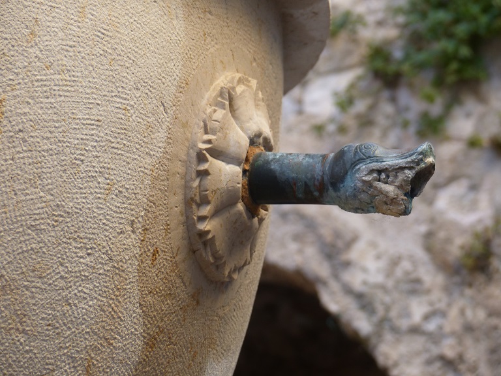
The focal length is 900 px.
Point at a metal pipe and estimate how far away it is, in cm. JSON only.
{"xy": [343, 177], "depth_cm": 60.2}
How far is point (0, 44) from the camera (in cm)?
54.1
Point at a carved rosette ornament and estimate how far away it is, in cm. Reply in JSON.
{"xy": [223, 177], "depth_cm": 61.3}
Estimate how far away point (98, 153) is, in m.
0.55
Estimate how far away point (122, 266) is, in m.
0.56
